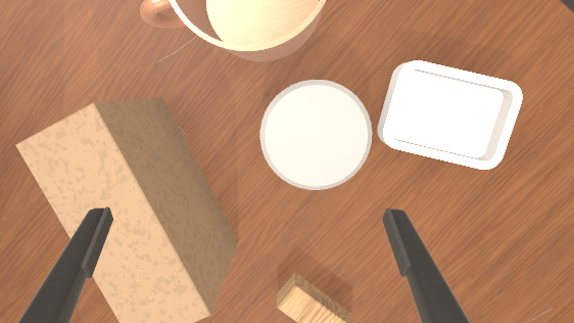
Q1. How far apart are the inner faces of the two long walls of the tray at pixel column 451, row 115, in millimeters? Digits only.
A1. 56

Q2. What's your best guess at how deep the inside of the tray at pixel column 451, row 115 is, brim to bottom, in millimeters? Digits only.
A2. 14

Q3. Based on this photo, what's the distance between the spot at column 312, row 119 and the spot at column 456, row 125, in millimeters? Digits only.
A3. 120

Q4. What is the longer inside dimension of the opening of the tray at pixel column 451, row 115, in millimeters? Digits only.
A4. 81

